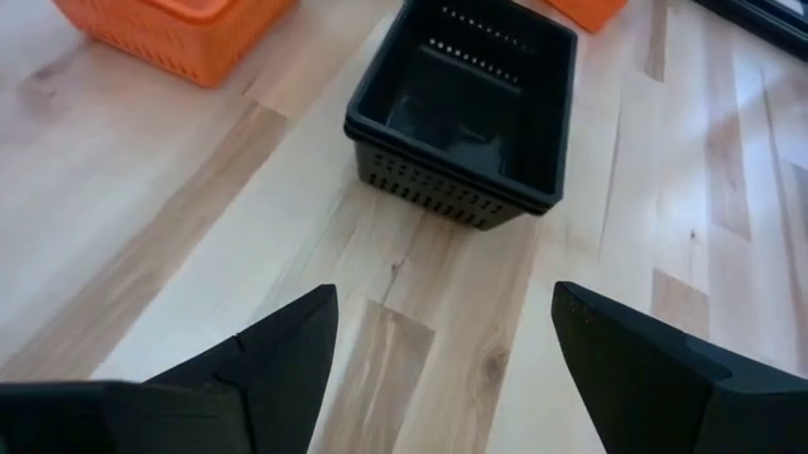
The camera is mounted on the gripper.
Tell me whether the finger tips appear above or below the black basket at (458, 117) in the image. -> The finger tips appear below the black basket at (458, 117) in the image.
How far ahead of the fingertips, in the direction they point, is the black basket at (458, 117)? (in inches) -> Along the tool axis, the black basket at (458, 117) sits beyond the tool tip by 8 in.
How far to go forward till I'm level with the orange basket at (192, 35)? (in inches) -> Counting only the direction the gripper points, the orange basket at (192, 35) is ahead of the jaw tips by 5 in.
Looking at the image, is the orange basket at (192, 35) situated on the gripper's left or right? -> Relative to the gripper, the orange basket at (192, 35) is on the left.
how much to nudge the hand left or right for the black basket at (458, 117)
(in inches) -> Measured left/right from the fingertips, the black basket at (458, 117) sits 1 in right.
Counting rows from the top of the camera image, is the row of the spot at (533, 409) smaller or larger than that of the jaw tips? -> The row number is larger for the spot at (533, 409).
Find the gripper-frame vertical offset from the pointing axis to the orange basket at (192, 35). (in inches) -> On the wrist cam picture, the orange basket at (192, 35) is away from where the fingers aim, vertically, by 3 in up.
